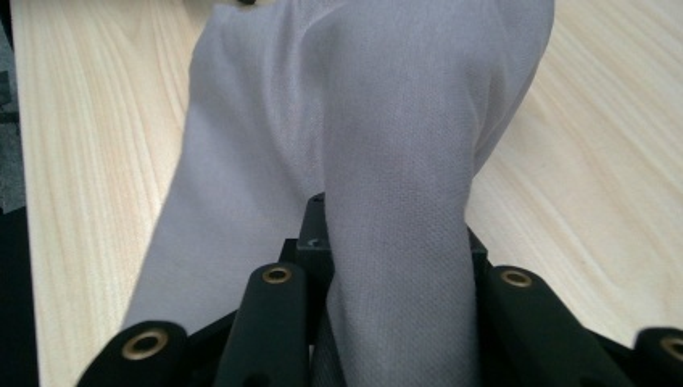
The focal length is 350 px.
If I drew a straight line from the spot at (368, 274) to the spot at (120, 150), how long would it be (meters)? 0.17 m
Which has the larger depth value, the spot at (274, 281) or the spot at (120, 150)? the spot at (120, 150)
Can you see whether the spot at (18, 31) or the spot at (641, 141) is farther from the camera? the spot at (18, 31)
